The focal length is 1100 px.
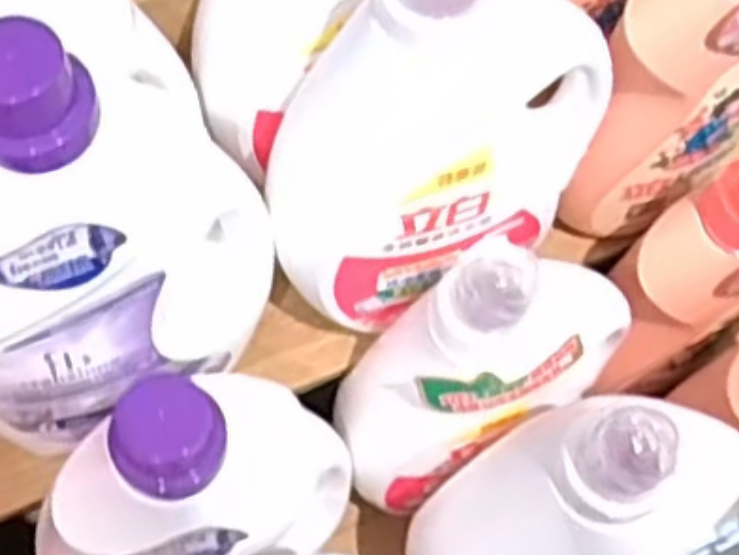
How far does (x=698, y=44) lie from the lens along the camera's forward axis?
2.244 feet

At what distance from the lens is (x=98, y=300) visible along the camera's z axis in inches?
22.73

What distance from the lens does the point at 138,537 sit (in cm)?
59.3

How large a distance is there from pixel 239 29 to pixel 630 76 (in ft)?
0.827

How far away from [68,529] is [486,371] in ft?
0.850

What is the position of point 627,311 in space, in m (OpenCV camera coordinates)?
(0.176, 0.023, 0.766)

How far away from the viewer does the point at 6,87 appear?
0.474 meters

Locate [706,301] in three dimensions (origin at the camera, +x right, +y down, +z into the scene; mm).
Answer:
(232, 17, 775)

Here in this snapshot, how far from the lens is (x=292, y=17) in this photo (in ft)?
2.239

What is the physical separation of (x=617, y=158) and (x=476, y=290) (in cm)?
19.9

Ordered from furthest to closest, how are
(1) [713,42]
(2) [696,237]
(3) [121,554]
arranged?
(2) [696,237] → (1) [713,42] → (3) [121,554]

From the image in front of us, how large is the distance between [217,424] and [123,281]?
9.2 centimetres

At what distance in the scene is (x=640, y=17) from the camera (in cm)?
68.7

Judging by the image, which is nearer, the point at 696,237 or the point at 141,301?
the point at 141,301

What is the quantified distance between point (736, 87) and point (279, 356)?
36.7 centimetres

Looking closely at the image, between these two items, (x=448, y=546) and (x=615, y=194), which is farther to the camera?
(x=615, y=194)

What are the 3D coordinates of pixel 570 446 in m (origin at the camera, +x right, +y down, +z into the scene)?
(0.108, 0.091, 0.597)

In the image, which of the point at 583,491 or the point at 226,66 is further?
the point at 226,66

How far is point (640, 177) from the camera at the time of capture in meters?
0.806

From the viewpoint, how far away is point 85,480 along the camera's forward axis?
0.608m

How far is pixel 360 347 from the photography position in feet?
2.623

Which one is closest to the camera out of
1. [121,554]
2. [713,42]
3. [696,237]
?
[121,554]

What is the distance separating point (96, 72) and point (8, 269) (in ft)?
0.451
